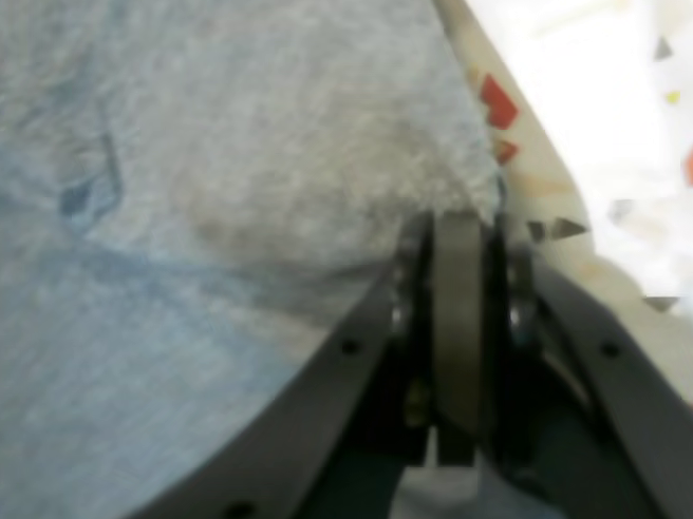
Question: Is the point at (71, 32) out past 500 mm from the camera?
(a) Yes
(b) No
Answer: b

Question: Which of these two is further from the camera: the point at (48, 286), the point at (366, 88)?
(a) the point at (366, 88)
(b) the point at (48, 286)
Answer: b

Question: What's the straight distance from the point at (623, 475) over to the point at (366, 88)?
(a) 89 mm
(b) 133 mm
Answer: b

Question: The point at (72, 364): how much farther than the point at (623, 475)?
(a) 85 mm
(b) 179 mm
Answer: b

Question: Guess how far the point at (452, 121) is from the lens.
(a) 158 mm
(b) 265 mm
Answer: a

